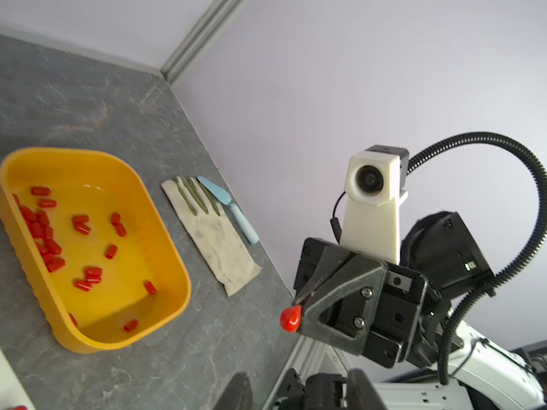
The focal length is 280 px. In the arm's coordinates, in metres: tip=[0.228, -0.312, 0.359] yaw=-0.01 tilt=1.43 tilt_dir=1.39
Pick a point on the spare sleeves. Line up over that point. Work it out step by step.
Spare sleeves: at (53, 244)
Going straight down, the gripper lands: below the image
Gap right in the image ≈ -0.085 m
Gap up in the image ≈ 0.217 m
Image right, in the arm's axes = (cos(yaw), sin(yaw)) = (cos(-0.01), sin(-0.01)) = (1.000, -0.010)
Image up, in the arm's axes = (-sin(yaw), cos(yaw)) = (0.010, 1.000)
Move = gap right × image right + gap up × image up = -0.085 × (1.000, -0.010) + 0.217 × (0.010, 1.000) = (-0.083, 0.218) m
Target = tip + move = (0.228, -0.312) + (-0.083, 0.218) = (0.145, -0.094) m
Distance to move = √((-0.083)² + 0.218²) = 0.233 m
Lined up already (within 0.02 m)? 0.233 ≥ 0.02, so no
